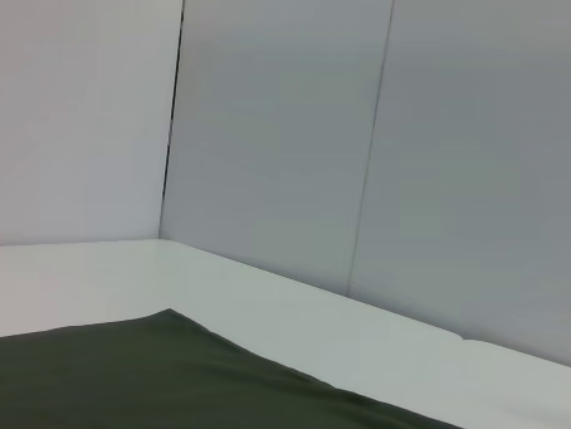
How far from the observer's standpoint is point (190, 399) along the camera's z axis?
2.045ft

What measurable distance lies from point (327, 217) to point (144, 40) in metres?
0.396

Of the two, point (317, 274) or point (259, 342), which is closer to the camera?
point (259, 342)

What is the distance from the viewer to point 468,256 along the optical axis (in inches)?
37.87

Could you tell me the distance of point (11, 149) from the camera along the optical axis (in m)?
1.044

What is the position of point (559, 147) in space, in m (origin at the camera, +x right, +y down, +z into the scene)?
(0.311, -0.076, 0.890)

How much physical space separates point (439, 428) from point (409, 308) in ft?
1.287

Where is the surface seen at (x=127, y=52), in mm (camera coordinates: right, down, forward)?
(-237, -244, 1163)

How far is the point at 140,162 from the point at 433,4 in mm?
513

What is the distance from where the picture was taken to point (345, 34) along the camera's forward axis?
1.058m

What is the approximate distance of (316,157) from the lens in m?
1.094

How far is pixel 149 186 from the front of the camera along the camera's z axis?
1.243 metres

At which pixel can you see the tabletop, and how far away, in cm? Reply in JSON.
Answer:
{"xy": [317, 330], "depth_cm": 88.5}

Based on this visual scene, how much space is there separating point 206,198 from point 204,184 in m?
0.022

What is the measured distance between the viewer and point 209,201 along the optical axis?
121.7 cm

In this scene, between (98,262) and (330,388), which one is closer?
(330,388)

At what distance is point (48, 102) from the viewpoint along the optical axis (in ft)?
3.526
